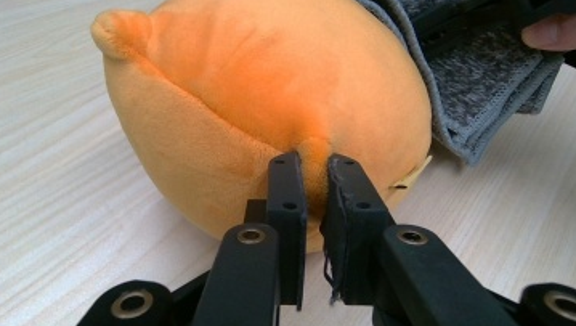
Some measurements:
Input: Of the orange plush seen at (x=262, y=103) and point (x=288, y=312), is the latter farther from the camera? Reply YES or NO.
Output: YES
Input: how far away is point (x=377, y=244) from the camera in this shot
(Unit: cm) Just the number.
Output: 7.3
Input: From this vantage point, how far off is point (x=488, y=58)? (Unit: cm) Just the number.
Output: 18.1
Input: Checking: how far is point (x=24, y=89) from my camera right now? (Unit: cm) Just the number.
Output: 22.6
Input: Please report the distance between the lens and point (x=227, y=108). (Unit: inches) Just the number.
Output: 3.7
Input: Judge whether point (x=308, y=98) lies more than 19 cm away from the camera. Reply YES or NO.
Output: NO
